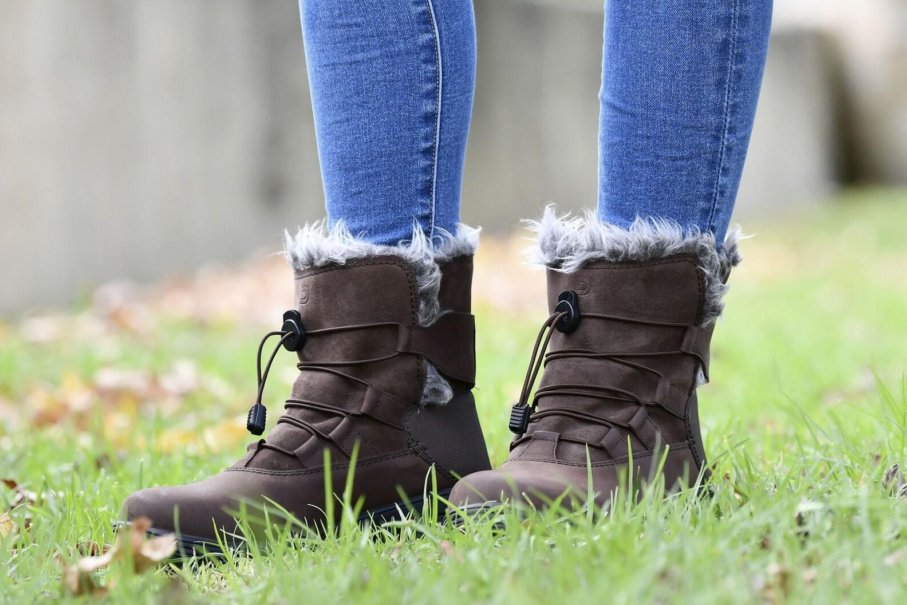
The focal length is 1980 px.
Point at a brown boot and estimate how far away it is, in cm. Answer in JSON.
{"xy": [352, 395], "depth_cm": 144.3}
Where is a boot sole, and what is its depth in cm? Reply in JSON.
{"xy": [239, 543], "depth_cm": 138.6}
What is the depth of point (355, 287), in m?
1.443
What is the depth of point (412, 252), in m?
1.440
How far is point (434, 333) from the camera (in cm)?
147.3
